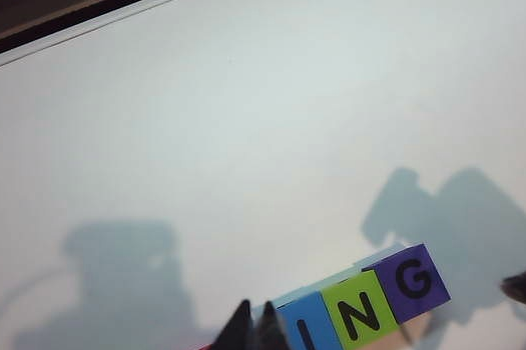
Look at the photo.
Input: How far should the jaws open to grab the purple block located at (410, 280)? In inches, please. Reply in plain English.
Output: Measured across, the purple block located at (410, 280) comes to 2 in.
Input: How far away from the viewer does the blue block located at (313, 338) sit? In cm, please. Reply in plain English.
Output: The blue block located at (313, 338) has a depth from the camera of 37 cm.
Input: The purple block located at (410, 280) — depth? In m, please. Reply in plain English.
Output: Along the camera's viewing axis, the purple block located at (410, 280) is 0.39 m out.
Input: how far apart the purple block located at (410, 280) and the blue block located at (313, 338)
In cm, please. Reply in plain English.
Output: Taking depth into account, the purple block located at (410, 280) and the blue block located at (313, 338) are 9 cm apart.
